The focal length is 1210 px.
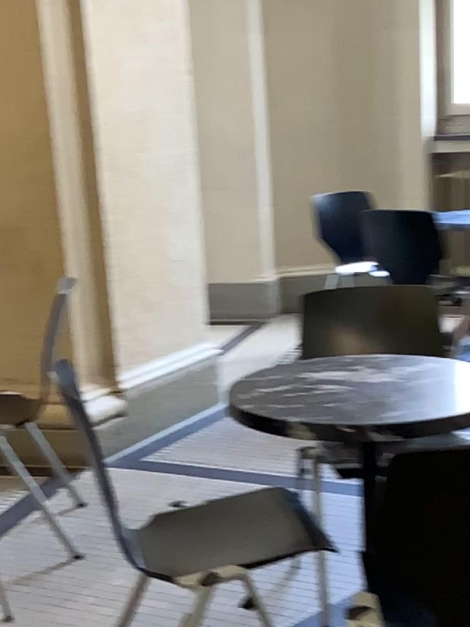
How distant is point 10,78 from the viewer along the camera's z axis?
4.57 metres

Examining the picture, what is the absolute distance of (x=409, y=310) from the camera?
344 cm

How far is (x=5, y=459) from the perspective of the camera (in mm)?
4643

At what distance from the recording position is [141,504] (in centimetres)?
406

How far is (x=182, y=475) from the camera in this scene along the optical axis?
447 centimetres

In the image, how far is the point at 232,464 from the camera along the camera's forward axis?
15.1 feet

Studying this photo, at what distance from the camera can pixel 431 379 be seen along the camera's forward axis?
2738mm

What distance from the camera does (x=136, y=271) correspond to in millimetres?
4996
